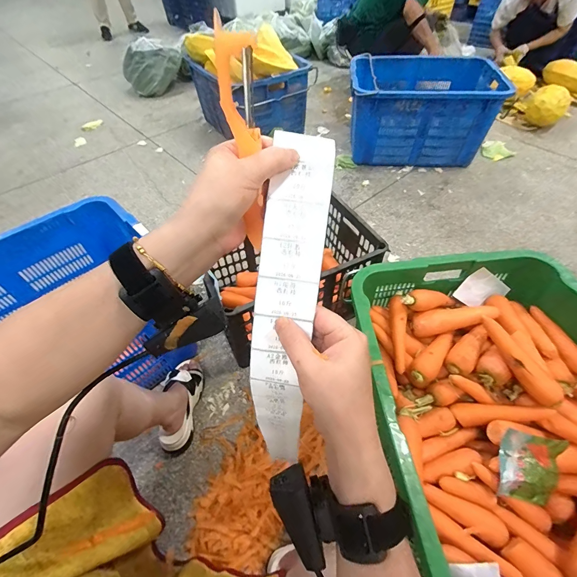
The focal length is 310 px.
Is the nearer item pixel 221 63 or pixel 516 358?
pixel 221 63

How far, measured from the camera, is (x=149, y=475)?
0.804 meters

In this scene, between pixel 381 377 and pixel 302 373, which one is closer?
pixel 302 373

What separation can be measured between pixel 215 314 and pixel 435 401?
579 millimetres

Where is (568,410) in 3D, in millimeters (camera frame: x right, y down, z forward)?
(530, 231, 594)

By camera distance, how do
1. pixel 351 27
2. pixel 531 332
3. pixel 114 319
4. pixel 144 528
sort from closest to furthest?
pixel 114 319 → pixel 144 528 → pixel 531 332 → pixel 351 27

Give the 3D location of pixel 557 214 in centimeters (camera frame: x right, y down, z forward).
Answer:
(115.8, -32.0, 135.4)

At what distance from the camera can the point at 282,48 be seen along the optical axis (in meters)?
1.678

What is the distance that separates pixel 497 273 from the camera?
75.1 centimetres

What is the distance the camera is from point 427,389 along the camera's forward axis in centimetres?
68.7

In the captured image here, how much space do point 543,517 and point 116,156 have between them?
2.253m

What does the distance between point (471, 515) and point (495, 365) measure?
0.277m

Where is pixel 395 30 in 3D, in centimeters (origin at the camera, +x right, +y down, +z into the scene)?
(59.8, -144.4, 175.9)

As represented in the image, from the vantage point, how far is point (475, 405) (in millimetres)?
649

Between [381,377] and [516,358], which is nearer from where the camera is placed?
[381,377]

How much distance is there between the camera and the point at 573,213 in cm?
135.3

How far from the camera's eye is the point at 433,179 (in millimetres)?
1552

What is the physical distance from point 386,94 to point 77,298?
1.545m

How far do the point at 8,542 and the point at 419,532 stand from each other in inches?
19.53

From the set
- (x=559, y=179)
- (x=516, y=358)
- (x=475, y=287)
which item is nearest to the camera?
(x=516, y=358)

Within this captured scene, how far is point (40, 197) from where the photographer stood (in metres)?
1.617

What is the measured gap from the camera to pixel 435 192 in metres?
1.490

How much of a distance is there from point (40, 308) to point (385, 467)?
27.7cm
